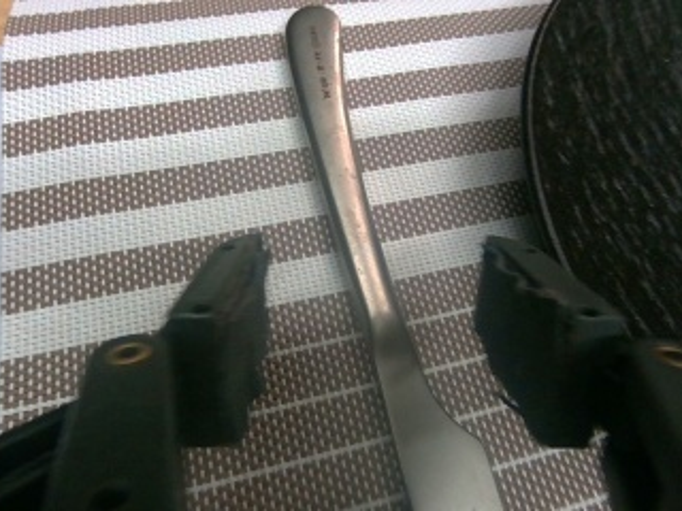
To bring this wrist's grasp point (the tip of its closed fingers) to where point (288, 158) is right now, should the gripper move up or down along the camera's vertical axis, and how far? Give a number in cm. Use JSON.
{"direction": "up", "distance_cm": 3.5}

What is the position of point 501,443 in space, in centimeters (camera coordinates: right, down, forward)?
(3.9, 4.5, 11.1)

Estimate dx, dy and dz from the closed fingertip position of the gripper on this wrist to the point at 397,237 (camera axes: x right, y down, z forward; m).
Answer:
(0.008, -0.012, 0.016)

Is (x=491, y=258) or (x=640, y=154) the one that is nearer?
(x=491, y=258)

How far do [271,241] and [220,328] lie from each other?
0.181ft

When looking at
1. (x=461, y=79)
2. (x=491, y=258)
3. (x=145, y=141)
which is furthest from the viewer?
(x=461, y=79)

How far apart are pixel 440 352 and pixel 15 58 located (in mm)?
151

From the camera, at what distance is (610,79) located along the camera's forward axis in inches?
5.38

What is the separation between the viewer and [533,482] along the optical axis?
0.357 ft

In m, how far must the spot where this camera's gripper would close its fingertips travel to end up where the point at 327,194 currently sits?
0.03

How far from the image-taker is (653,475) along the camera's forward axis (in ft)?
0.18

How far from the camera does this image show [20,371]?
10.4 centimetres

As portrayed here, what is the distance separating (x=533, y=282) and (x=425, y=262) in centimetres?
4.9

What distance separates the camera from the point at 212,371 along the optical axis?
0.232ft

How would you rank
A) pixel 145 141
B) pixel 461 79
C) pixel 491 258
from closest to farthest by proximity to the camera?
pixel 491 258, pixel 145 141, pixel 461 79

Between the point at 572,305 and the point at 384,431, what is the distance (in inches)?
2.24

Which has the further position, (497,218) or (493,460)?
(497,218)

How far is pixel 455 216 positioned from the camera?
133mm

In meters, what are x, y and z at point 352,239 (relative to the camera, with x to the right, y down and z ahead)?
(0.003, -0.004, 0.123)

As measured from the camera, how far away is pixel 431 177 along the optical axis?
137 mm

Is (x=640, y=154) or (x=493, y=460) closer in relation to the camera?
(x=493, y=460)

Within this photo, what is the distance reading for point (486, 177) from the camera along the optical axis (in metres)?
0.14

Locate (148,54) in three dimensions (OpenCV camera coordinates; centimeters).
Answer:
(-6.1, -6.3, 14.2)

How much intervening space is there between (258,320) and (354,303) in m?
0.04

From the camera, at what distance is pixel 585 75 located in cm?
13.3

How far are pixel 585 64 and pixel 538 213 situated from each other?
57 mm

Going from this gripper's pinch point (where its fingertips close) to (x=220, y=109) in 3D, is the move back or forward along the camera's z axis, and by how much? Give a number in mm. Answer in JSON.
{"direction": "forward", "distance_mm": 24}
